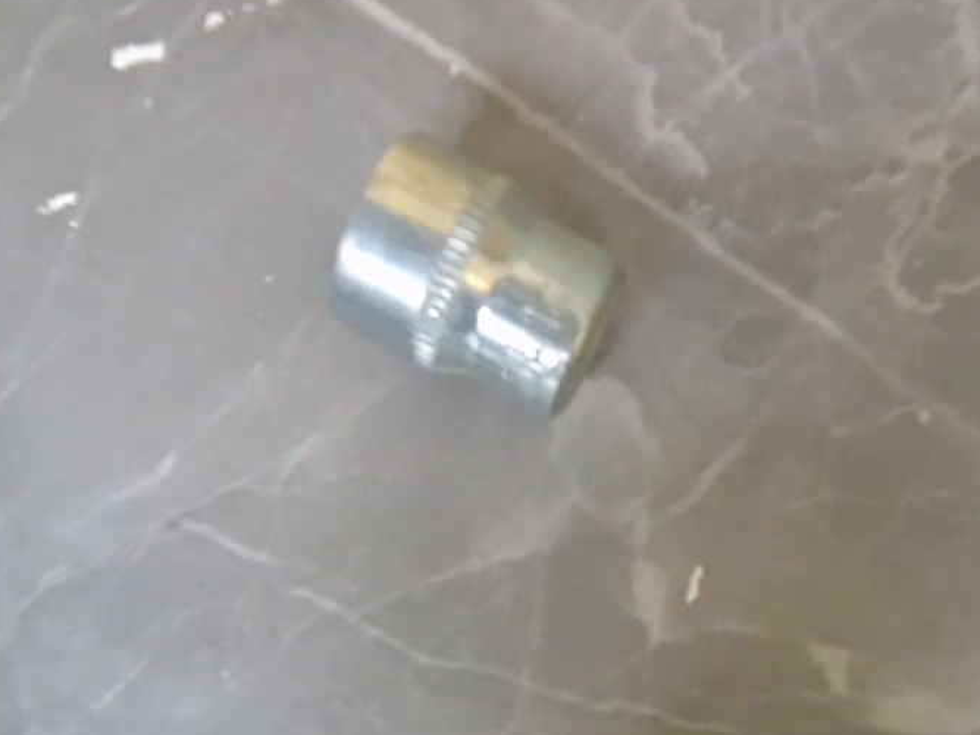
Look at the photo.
### If I'm looking through this camera, how far away is the shiny socket seen at [465, 280]? No need to be exact.
9 cm

